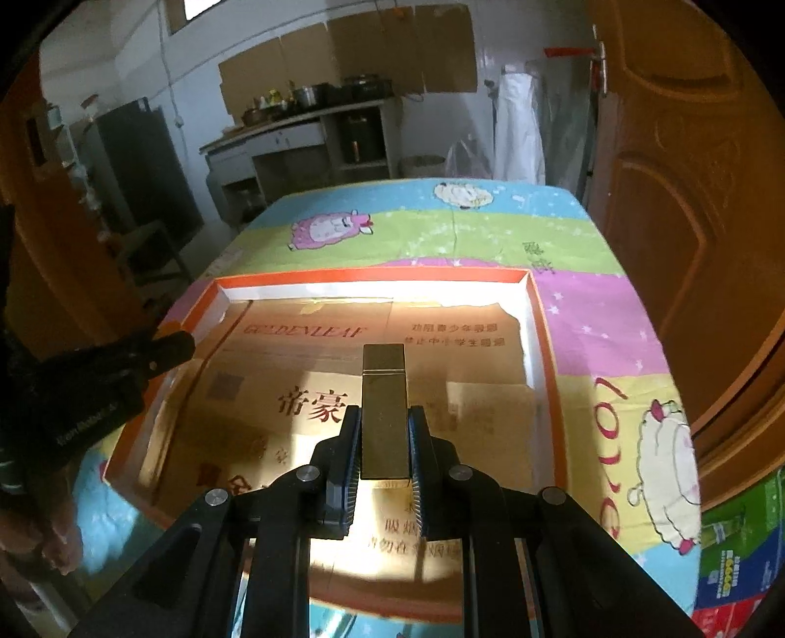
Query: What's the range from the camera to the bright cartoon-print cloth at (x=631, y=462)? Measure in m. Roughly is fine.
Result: 0.13 m
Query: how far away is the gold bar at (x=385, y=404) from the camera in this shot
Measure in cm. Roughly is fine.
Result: 11 cm
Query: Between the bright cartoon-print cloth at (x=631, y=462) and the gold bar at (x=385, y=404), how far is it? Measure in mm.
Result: 165 mm
